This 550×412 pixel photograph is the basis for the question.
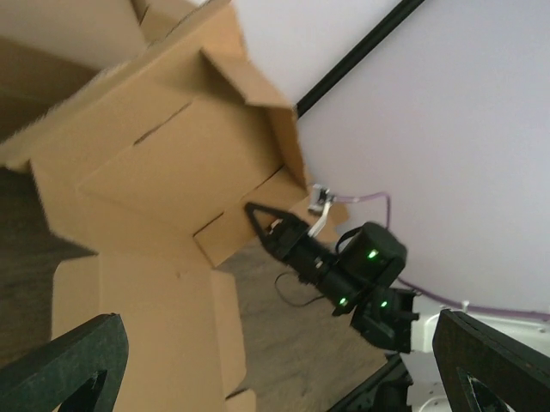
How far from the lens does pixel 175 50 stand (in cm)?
22.6

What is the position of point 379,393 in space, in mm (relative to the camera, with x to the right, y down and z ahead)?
(162, 297, 537)

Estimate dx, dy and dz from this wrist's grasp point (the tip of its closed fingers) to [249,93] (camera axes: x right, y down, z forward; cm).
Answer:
(-2.0, -11.3, 13.3)

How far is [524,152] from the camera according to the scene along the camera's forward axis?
2.286ft

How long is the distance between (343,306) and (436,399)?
0.653ft

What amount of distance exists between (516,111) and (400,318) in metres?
0.569

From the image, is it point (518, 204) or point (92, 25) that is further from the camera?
point (518, 204)

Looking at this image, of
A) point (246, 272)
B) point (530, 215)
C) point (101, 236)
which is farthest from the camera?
point (530, 215)

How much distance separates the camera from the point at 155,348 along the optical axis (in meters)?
0.309

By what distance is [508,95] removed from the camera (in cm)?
71.5

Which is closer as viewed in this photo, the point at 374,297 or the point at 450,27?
the point at 374,297

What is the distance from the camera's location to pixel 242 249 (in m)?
0.662

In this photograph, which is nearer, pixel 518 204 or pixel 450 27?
pixel 518 204

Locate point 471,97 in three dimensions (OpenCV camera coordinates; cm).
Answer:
(44.0, -25.5, 76.0)

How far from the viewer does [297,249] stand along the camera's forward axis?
465 mm

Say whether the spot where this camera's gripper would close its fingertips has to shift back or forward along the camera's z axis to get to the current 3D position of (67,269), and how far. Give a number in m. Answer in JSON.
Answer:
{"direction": "forward", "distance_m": 0.129}

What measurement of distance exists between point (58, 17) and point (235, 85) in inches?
12.06

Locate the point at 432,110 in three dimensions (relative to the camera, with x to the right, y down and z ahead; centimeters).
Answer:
(37.4, -24.0, 81.2)

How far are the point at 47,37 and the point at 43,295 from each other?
0.287 metres

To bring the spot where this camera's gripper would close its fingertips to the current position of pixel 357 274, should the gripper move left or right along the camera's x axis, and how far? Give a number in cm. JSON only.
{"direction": "right", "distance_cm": 9.9}

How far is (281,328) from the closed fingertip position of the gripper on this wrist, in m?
0.555

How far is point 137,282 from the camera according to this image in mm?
302

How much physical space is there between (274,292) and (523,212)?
0.544m

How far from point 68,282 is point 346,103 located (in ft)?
2.895

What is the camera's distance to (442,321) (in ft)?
0.300

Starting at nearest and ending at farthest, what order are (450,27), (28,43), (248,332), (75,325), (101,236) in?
(75,325), (101,236), (28,43), (248,332), (450,27)

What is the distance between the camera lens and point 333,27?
82.7cm
